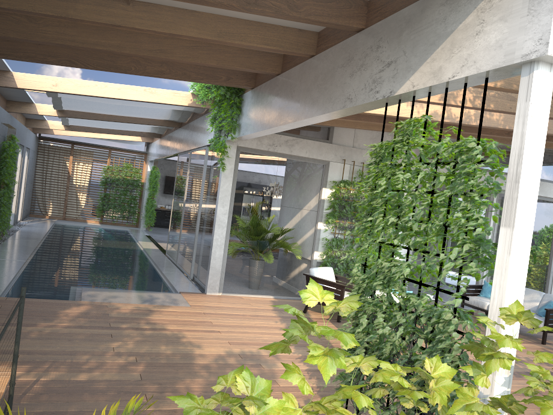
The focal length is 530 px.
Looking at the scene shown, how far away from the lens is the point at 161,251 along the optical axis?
1490 centimetres

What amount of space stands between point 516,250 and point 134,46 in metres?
5.02

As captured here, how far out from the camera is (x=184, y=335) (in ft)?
21.4

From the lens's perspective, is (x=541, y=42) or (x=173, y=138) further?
(x=173, y=138)

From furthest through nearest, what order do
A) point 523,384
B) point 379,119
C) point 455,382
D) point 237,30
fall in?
1. point 379,119
2. point 523,384
3. point 237,30
4. point 455,382

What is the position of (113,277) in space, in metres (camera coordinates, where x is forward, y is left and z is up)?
(10.35, 3.15, -1.35)

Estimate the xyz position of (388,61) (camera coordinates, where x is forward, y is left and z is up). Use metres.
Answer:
(4.32, -0.90, 1.19)

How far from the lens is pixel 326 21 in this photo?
470 centimetres

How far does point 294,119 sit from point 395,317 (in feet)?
9.91

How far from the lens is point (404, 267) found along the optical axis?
3757mm

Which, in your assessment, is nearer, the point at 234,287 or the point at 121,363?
the point at 121,363

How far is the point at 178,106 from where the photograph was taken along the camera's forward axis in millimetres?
11276

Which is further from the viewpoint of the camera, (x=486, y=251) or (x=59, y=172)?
(x=59, y=172)

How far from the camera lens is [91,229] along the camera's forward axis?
1941 centimetres

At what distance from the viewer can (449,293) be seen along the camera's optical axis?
11.2 feet

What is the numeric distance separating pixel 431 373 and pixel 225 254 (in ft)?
23.8

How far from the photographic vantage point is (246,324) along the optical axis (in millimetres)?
7494

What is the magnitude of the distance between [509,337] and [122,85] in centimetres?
893

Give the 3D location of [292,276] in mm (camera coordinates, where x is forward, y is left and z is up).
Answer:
(9927, -298, -1296)

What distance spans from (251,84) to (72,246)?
27.2 ft

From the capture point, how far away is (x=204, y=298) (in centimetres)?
899

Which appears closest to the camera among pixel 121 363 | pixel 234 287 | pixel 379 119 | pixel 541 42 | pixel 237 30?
pixel 541 42

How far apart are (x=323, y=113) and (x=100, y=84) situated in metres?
5.86
